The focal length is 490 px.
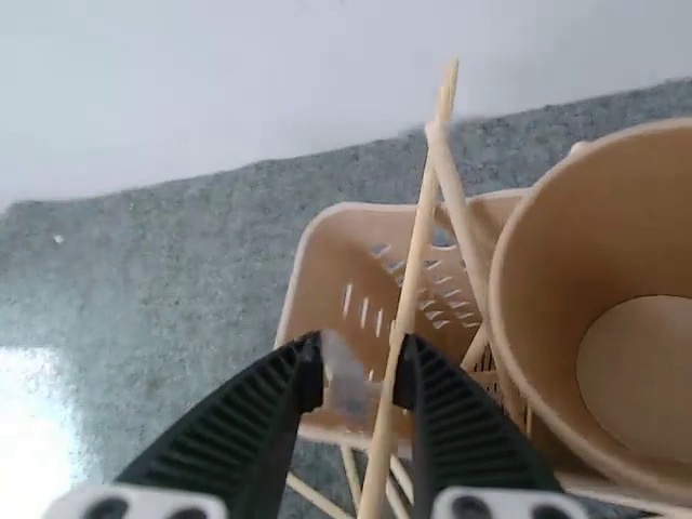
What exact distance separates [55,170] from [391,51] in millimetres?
358

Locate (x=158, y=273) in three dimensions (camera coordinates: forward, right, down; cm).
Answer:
(41.8, -17.0, 1.1)

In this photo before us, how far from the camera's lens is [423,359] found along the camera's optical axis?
0.116 metres

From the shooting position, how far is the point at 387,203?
1.158ft

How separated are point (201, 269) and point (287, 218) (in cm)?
8.4

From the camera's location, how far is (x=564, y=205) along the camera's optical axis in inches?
4.75

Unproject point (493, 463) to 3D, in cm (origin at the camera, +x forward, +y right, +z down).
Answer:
(8.5, 2.4, 3.5)

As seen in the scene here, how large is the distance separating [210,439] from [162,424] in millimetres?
300

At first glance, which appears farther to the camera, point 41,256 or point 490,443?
point 41,256

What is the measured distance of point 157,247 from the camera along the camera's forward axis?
432 mm

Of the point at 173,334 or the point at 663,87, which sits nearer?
the point at 663,87

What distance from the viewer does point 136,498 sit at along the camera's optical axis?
0.072 meters

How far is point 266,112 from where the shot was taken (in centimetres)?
36.8

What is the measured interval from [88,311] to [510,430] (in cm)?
43.5

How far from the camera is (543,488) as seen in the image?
3.16 inches

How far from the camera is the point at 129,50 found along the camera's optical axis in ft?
1.085

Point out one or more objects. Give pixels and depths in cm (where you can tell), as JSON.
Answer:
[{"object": "basket", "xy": [329, 277], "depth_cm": 18.7}, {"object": "leaning chopstick", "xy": [428, 215]}]

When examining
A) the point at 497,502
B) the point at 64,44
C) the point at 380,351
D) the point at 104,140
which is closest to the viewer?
the point at 497,502
